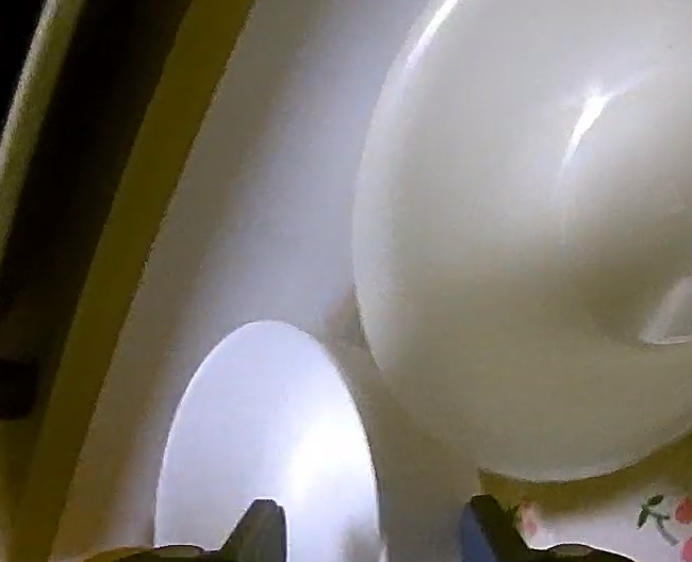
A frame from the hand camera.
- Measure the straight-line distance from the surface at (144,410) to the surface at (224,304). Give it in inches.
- 1.9in.
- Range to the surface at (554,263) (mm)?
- 184mm.
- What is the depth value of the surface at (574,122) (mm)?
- 173mm.
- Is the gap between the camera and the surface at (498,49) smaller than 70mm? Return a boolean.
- False
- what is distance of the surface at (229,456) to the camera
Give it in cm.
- 22.1cm.
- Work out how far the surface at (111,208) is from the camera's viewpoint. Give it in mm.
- 221mm.
